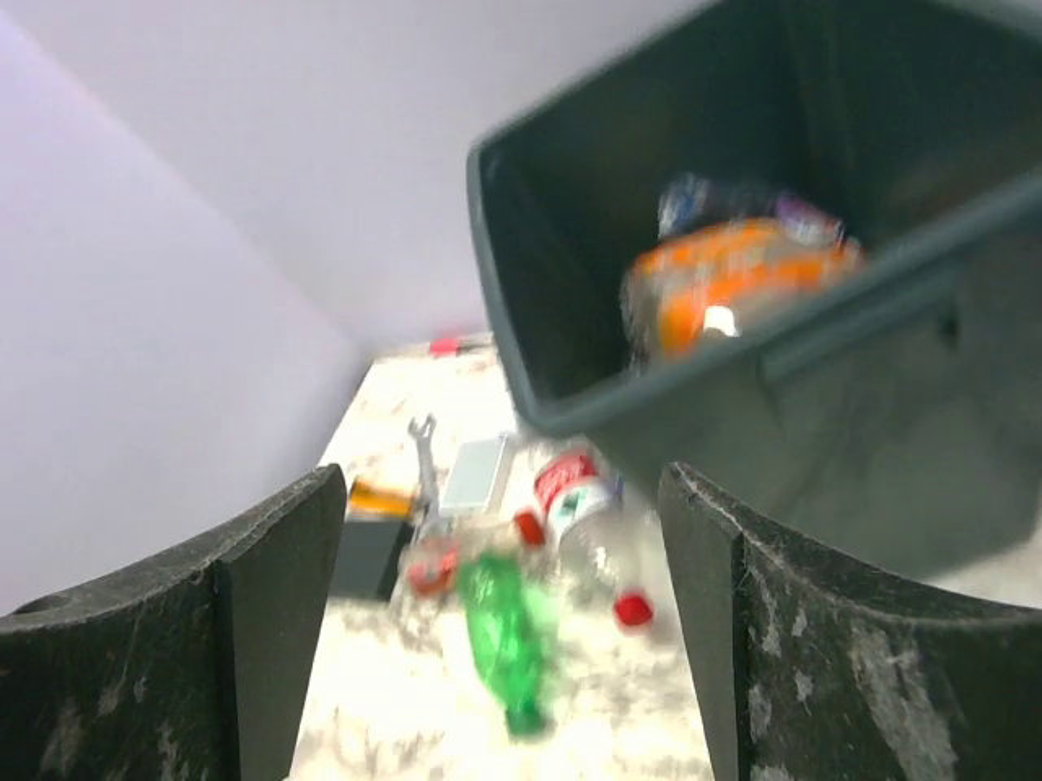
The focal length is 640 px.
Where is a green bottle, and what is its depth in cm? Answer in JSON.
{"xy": [490, 584], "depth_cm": 58.3}
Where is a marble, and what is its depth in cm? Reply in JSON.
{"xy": [399, 708], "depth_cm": 62.3}
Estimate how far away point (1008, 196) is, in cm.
21.1
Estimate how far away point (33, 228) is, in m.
0.71
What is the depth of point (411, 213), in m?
0.79
